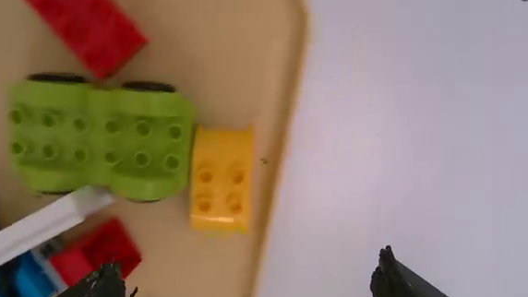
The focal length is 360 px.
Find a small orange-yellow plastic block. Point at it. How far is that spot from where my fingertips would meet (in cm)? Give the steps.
Where the fingertips would meet: pixel (243, 279), depth: about 9.5 cm
Small orange-yellow plastic block: pixel (222, 152), depth: about 19.1 cm
Ahead = object depth - fingertip depth = 19.1 - 9.5 = 9.6 cm
Right of the fingertips: about -1.1 cm
Down from the fingertips: about -3.3 cm
Distance = sqrt(ahead^2 + right^2 + down^2) = sqrt(9.6^2 + (-1.1)^2 + (-3.3)^2) = 10.2 cm
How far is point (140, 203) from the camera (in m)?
0.218
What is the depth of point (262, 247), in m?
0.224
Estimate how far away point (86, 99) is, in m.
0.181
